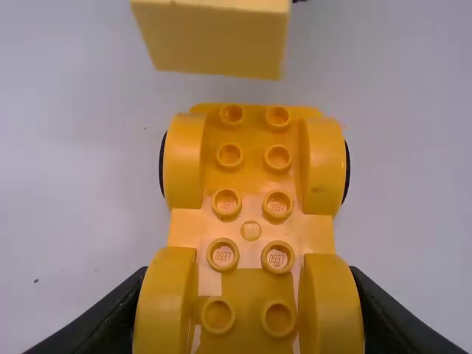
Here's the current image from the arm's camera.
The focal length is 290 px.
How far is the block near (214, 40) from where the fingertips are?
7.3 cm
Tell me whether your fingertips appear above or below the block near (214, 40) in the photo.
below
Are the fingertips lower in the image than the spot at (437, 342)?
no
